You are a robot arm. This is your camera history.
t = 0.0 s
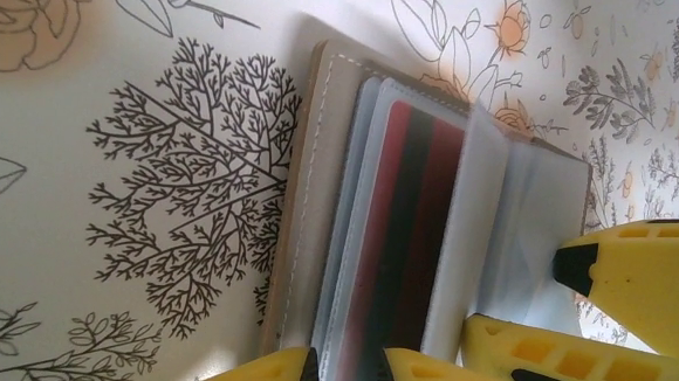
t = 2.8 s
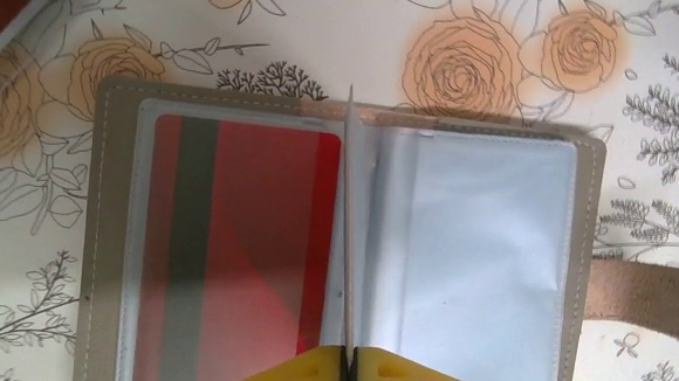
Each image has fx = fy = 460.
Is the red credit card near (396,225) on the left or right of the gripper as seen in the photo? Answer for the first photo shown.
right

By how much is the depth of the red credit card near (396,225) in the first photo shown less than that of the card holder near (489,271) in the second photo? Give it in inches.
1.0

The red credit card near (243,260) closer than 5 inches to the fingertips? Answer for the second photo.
Yes

